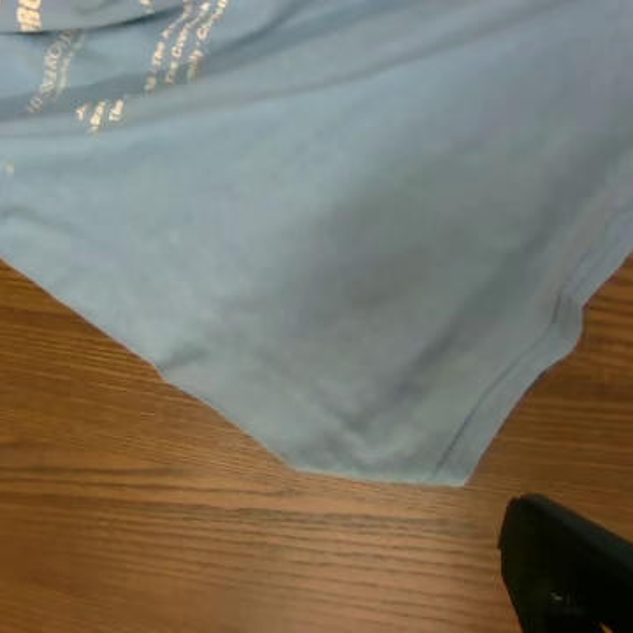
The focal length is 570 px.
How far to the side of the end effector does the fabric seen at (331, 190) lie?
Right: 4.5 cm.
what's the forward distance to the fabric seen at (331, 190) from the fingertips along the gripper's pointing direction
20.3 cm.
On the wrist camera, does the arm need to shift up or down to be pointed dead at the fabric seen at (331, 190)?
Up.
